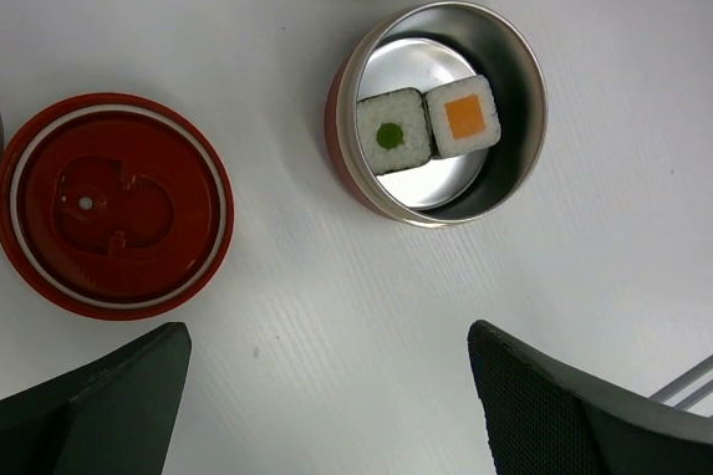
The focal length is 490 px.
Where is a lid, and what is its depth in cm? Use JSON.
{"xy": [113, 209], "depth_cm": 25.9}
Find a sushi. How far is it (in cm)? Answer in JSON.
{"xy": [391, 118], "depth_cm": 25.6}
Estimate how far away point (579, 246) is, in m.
0.340
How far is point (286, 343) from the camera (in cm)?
29.9
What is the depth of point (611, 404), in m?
0.084
